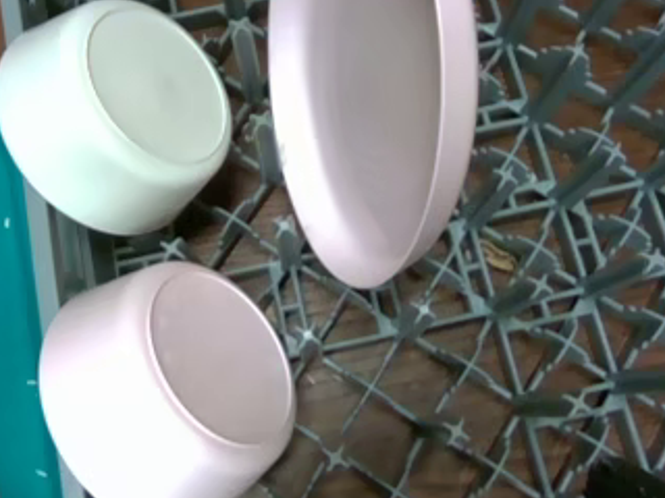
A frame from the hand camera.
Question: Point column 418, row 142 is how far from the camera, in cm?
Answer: 27.9

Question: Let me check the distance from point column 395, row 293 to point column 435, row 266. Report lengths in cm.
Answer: 2.6

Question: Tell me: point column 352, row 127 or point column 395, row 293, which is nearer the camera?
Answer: point column 352, row 127

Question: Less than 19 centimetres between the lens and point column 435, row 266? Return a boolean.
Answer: False

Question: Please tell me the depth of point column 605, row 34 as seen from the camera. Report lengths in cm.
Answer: 41.2

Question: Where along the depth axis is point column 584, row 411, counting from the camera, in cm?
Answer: 36.3

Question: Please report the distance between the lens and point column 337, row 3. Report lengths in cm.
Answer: 31.8

